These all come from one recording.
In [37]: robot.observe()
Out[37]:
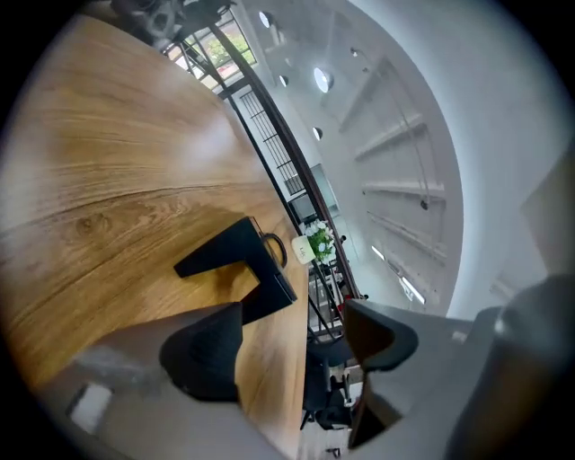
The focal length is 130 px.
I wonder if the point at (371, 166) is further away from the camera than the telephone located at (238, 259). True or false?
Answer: true
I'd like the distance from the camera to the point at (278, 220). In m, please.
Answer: 0.6 m
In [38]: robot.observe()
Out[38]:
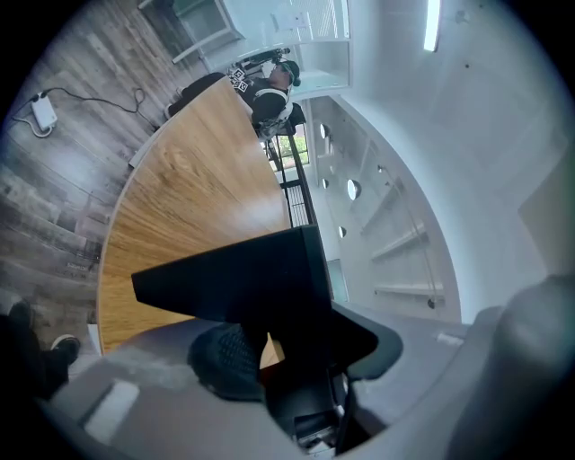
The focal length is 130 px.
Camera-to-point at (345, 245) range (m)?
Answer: 6.1 m
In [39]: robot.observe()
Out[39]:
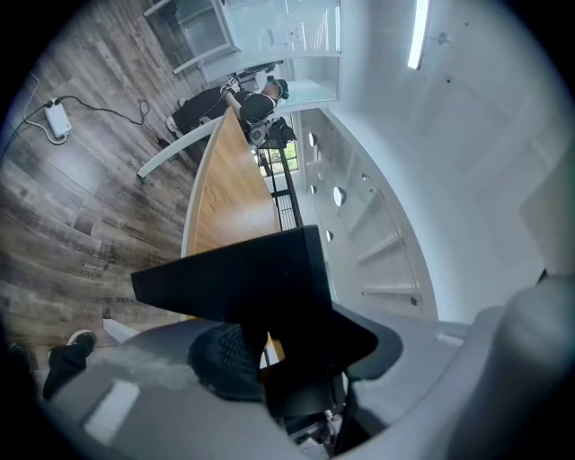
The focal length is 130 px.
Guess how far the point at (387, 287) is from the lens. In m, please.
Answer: 4.0 m
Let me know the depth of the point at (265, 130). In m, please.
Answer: 1.2 m
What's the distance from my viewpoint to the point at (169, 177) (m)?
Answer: 0.9 m
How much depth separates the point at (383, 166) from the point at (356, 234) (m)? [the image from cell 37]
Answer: 2.9 m
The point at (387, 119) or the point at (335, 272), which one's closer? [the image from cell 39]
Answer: the point at (387, 119)
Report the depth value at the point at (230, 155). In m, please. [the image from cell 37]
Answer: 0.4 m
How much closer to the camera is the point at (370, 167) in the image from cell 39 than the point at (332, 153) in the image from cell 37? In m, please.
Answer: 3.5 m
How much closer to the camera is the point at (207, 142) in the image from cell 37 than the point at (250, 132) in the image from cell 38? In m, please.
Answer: 0.3 m
